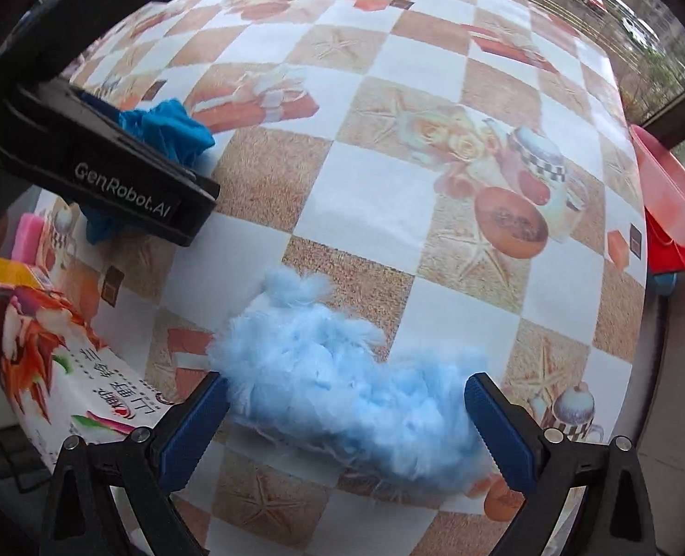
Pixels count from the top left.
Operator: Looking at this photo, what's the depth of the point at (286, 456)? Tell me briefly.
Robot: The depth of the point at (286, 456) is 13.1 centimeters.
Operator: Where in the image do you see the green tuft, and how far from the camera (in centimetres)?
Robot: I can't tell, because I don't see any green tuft.
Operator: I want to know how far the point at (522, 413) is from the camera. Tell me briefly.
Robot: From where the picture was taken, the point at (522, 413) is about 7.1 centimeters away.
